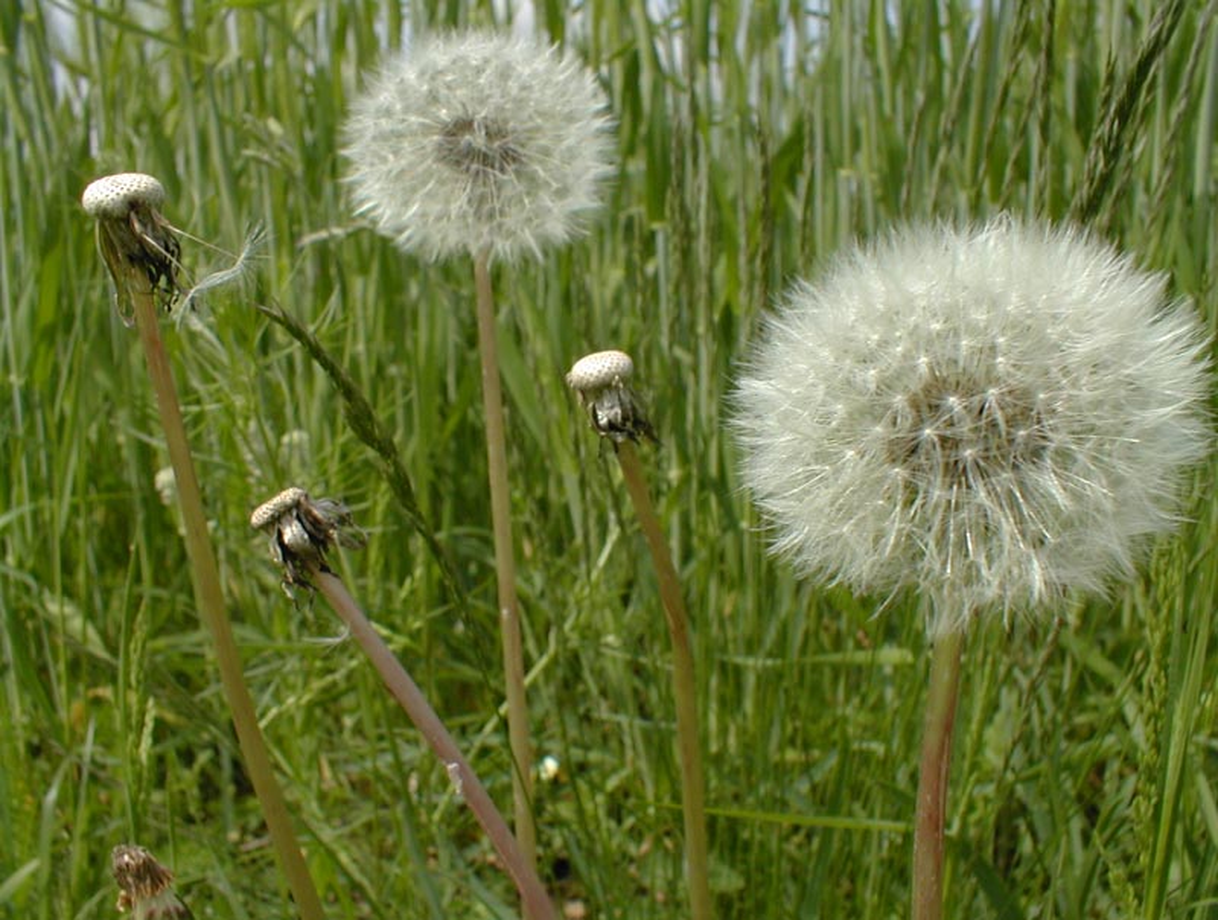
How far away does the thin stem at pixel (506,553) sit from the point where this was shot? (Unit: centimeters)
approximately 35.5 cm

